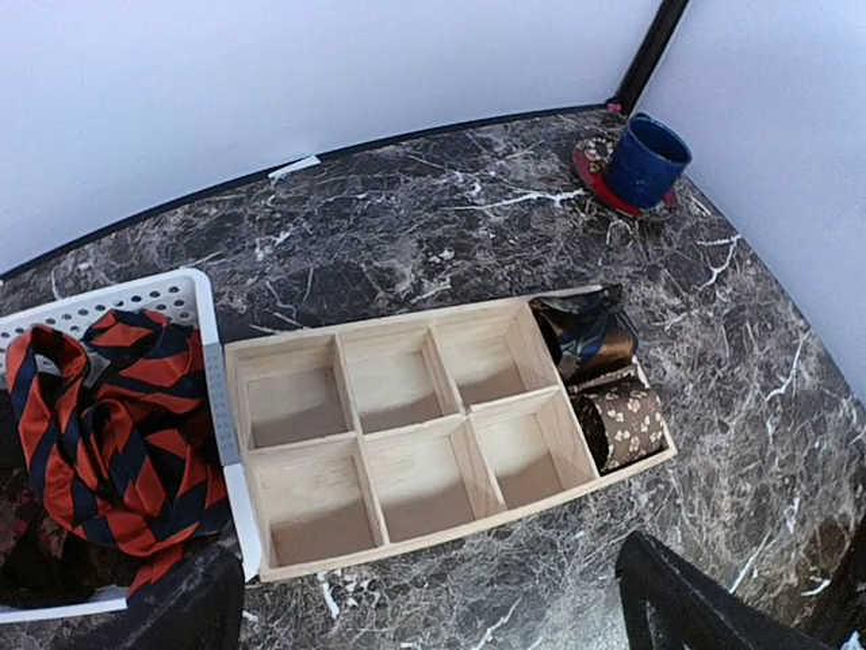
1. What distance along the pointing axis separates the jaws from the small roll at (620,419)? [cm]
19.1 cm
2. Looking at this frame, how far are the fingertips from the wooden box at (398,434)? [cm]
21.8 cm
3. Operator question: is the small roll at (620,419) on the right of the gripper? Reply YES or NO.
YES
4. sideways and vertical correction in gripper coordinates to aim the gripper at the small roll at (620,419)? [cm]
right: 13.8 cm; down: 9.7 cm
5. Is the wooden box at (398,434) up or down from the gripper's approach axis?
down
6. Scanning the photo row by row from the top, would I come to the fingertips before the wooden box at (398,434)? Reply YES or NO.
NO
